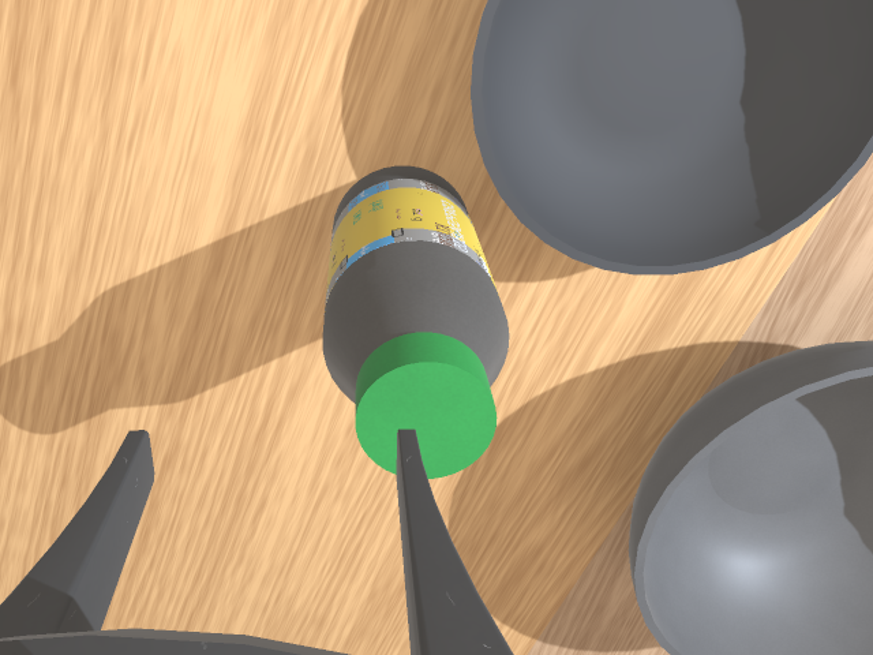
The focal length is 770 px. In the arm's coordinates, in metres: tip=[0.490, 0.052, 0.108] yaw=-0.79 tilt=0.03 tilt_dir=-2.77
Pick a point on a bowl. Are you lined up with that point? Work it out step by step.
Bowl: at (682, 119)
Where the gripper would land: (327, 130)
Gap right in the image: about 0.112 m
Gap up in the image: about 0.003 m
Image right, in the arm's axes = (cos(yaw), sin(yaw)) = (cos(-0.79), sin(-0.79)) = (0.704, -0.710)
Image up, in the arm's axes = (-sin(yaw), cos(yaw)) = (0.710, 0.704)
Move = gap right * image right + gap up * image up = 0.112 * (0.704, -0.710) + 0.003 * (0.710, 0.704) = (0.081, -0.077) m
New position = tip + move = (0.490, 0.052) + (0.081, -0.077) = (0.571, -0.025) m
Length of the move = sqrt(0.081^2 + (-0.077)^2) = 0.112 m
Lined up (within 0.02 m)? 0.112 >= 0.02, so no
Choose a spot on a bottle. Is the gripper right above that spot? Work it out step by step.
Bottle: at (413, 319)
Where the gripper would land: (327, 130)
Gap right in the image: about 0.023 m
Gap up in the image: about -0.020 m
Image right, in the arm's axes = (cos(yaw), sin(yaw)) = (cos(-0.79), sin(-0.79)) = (0.704, -0.710)
Image up, in the arm's axes = (-sin(yaw), cos(yaw)) = (0.710, 0.704)
Move = gap right * image right + gap up * image up = 0.023 * (0.704, -0.710) + (-0.020) * (0.710, 0.704) = (0.002, -0.030) m
New position = tip + move = (0.490, 0.052) + (0.002, -0.030) = (0.492, 0.022) m
Length of the move = sqrt(0.002^2 + (-0.030)^2) = 0.030 m
Lined up (within 0.02 m)? 0.030 >= 0.02, so no
